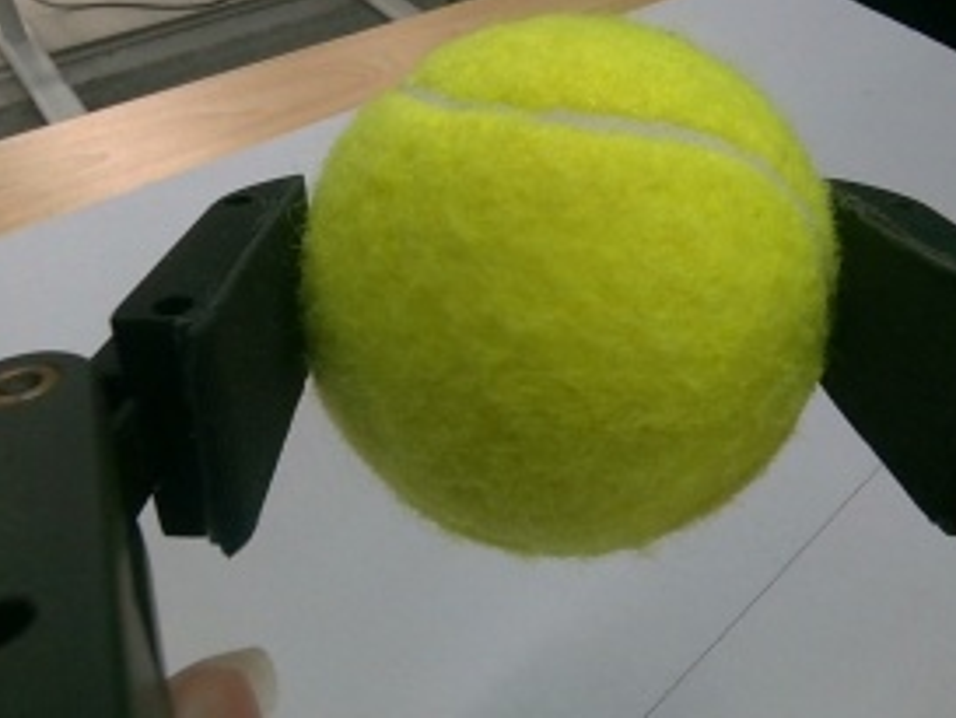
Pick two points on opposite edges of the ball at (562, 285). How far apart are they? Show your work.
Actual size ≈ 6.7 cm
Edge pixels: (306, 285), (835, 285)
Size in the image = 835 − 306 = 529 px
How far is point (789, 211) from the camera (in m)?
0.09
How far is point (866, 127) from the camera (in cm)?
45.3
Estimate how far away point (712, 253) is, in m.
0.08
